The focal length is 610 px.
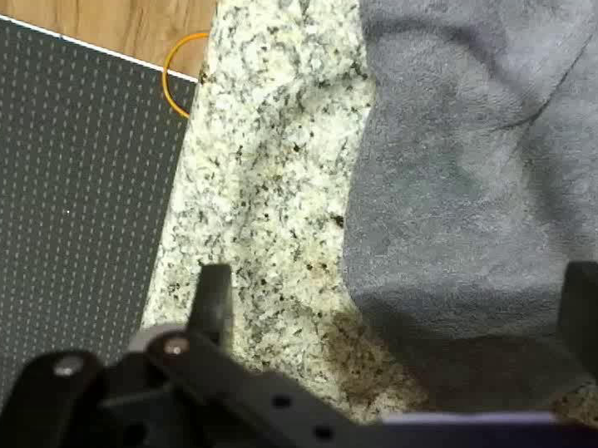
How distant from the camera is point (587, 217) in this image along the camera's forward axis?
17.00 inches

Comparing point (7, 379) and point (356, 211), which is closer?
point (356, 211)

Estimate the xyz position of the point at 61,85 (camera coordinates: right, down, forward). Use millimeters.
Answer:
(-555, -325, 1420)

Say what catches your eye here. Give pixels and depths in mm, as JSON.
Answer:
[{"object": "grey terry-cloth towel", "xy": [500, 175], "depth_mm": 419}, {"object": "speckled beige-grey stone countertop", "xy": [284, 200], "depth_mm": 476}]

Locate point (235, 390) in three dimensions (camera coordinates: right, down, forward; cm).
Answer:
(-1.0, 2.6, 9.4)

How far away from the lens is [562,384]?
0.486 metres

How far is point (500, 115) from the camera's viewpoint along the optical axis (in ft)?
1.267

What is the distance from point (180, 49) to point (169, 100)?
0.119 m

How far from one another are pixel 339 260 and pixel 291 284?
0.046 meters

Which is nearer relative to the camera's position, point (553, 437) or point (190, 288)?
point (553, 437)

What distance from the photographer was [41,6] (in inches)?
53.97

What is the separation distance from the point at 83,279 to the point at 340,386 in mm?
1252

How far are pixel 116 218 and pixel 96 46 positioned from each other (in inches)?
16.58

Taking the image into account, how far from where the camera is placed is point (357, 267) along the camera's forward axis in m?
0.491

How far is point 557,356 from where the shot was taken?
47.6 centimetres

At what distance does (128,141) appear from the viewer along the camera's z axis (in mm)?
1458

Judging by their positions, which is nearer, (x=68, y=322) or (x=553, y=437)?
(x=553, y=437)

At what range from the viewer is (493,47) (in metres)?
0.375
